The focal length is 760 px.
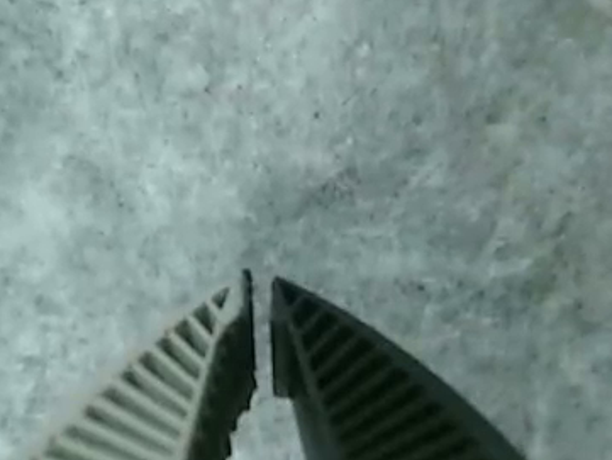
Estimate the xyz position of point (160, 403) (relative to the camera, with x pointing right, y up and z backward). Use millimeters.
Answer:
(-18, -22, -98)

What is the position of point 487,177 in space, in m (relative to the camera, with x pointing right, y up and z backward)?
(0.030, 0.009, -0.127)

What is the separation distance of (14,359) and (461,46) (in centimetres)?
9.0

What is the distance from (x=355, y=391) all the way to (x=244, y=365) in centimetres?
2.1

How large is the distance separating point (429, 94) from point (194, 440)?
67mm

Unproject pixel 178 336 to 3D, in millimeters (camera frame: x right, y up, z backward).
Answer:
(-18, -15, -109)

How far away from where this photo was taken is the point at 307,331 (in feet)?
0.37

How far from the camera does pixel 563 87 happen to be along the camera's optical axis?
12.5cm

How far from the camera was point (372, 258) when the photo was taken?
0.422 feet

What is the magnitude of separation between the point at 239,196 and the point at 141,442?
0.05 metres

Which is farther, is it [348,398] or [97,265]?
[97,265]

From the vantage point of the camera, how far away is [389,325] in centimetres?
13.1

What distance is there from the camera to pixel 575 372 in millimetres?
132

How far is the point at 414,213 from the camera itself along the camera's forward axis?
12.7 cm

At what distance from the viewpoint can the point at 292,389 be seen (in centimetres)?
11.1

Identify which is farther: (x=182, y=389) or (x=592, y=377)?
(x=592, y=377)

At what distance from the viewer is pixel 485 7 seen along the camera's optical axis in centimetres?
12.3

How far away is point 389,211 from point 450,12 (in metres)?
0.03

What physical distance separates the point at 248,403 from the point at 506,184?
55 millimetres

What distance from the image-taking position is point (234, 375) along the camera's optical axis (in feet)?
0.36
